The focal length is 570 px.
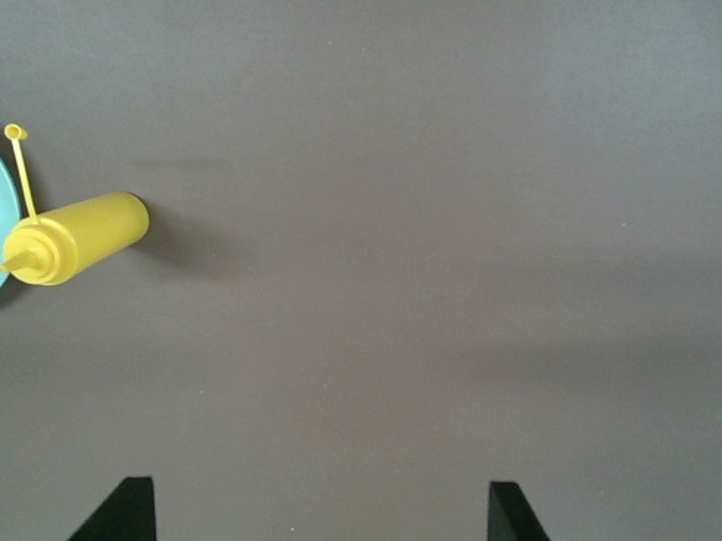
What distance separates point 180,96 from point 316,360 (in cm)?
26.5

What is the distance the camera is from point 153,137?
0.493 metres

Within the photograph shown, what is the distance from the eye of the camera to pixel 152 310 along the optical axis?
1.743 ft

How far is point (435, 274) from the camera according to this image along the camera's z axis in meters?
0.519

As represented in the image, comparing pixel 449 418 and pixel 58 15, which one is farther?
pixel 449 418

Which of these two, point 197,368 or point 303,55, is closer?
point 303,55

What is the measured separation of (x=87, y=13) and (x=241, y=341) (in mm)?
307

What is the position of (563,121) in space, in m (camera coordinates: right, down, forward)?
(0.174, -0.128, 0.488)

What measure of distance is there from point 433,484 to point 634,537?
22.6 cm

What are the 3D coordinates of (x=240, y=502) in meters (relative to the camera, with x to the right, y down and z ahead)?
(-0.125, 0.240, 0.581)

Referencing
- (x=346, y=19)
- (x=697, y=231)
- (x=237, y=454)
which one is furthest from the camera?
(x=237, y=454)

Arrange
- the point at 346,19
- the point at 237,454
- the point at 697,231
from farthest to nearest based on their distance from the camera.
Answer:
the point at 237,454
the point at 697,231
the point at 346,19

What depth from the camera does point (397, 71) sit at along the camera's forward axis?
18.84 inches

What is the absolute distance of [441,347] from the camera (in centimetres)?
53.6

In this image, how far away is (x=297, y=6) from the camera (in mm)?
468

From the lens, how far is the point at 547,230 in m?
0.510

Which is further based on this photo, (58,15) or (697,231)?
(697,231)

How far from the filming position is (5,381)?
1.807 ft

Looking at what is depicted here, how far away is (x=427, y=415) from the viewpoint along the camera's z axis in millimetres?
555

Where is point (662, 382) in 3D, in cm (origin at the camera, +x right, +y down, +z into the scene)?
(29.3, 11.0, 54.6)

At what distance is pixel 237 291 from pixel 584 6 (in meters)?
0.383

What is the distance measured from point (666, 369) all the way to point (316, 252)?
354mm

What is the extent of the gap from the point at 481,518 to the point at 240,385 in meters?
0.286
